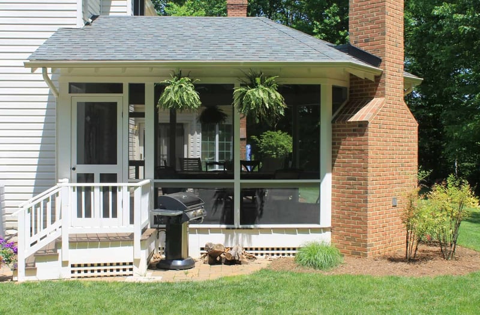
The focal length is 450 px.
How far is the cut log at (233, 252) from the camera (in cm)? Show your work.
Edges: (225, 253), (242, 253)
Real size ≈ 26.2 cm
Size in the image = 242 - 225 = 17 px
Depth = focal length × real size / size in the image = 450 × 26.2 / 17 = 693.5 cm
